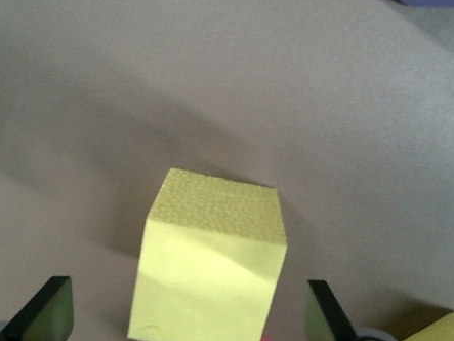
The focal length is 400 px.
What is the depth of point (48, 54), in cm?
20.5
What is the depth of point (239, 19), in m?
0.19
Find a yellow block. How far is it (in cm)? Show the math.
Position in the image: (214, 237)
Edge pixels: (141, 251), (277, 278)
Size in pixels = √((277 - 141)² + (278 - 251)²) = 139 px
True size ≈ 5.8 cm
Distance from the camera = focal length × true size / size in pixels = 400 × 5.8 / 139 = 16.7 cm
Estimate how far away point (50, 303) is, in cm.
13.1
